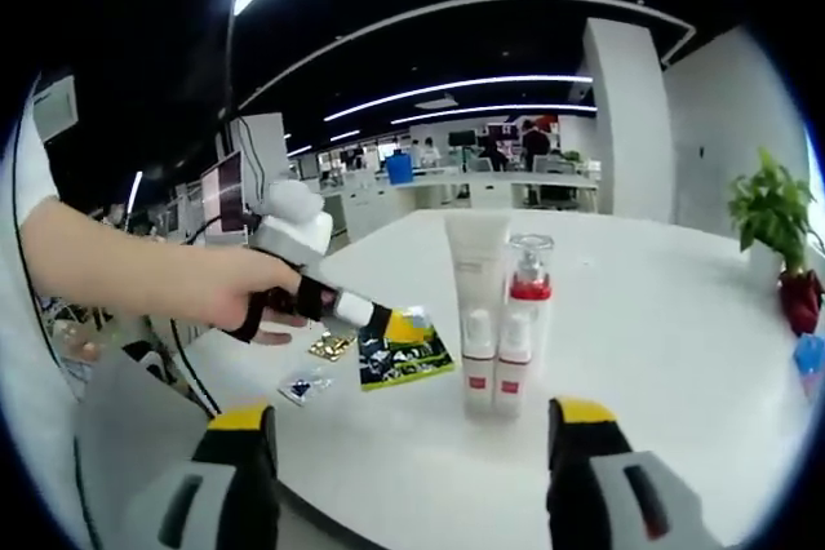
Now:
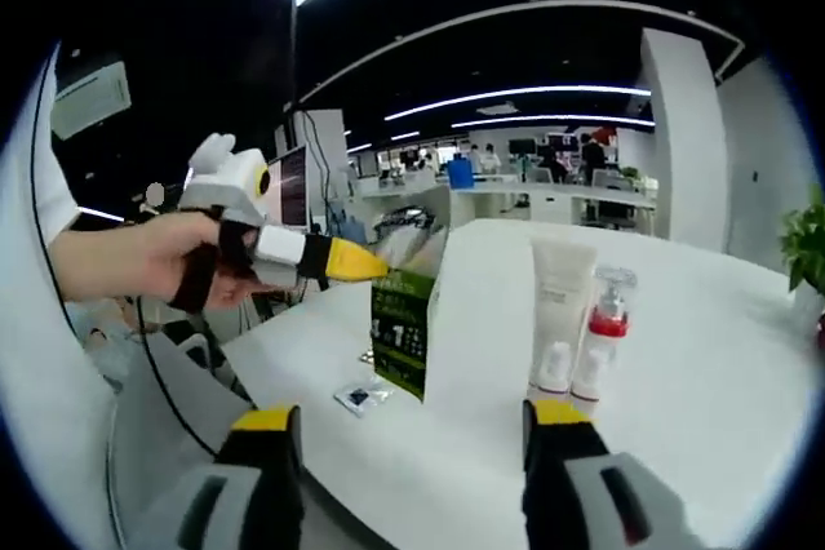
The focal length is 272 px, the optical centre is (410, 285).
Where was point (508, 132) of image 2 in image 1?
[447, 125]
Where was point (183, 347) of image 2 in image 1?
[143, 364]
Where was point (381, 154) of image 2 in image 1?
[322, 155]
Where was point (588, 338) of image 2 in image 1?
[510, 304]
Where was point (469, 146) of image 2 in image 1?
[409, 141]
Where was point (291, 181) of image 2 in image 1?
[232, 189]
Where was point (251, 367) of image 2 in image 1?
[205, 371]
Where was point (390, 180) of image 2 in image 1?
[330, 180]
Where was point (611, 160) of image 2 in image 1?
[553, 146]
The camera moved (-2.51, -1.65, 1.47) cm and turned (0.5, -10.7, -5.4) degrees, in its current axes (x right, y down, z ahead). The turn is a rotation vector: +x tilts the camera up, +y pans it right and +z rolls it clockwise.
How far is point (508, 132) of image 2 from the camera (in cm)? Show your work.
Same point in image 1: (447, 125)
Lens distortion: too large to triangulate
Depth ≈ 481.9 cm
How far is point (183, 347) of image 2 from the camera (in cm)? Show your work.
Same point in image 1: (143, 364)
Lens distortion: too large to triangulate
Depth ≈ 77.7 cm
